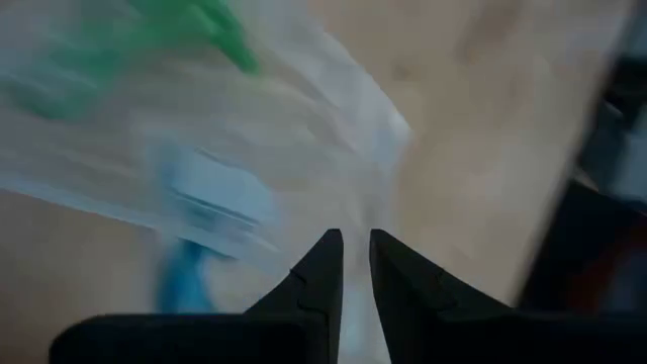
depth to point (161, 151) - 15.0 cm
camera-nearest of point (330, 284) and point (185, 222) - point (330, 284)
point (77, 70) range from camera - 13.1 cm
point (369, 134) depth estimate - 20.8 cm
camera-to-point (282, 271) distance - 19.2 cm
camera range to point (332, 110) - 19.3 cm
